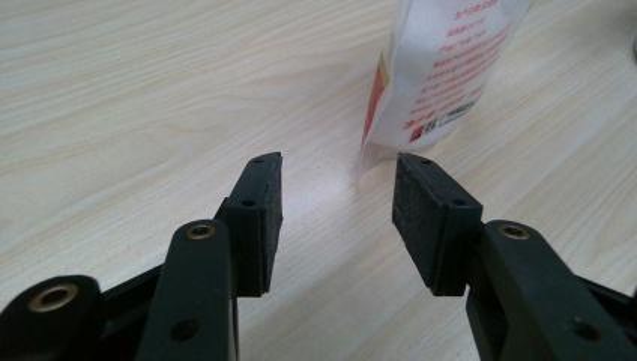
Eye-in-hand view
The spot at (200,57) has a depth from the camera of 21.0 centimetres.
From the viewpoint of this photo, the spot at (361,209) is 15.7 centimetres away.
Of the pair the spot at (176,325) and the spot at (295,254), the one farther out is the spot at (295,254).
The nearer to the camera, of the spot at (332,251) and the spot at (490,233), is the spot at (490,233).
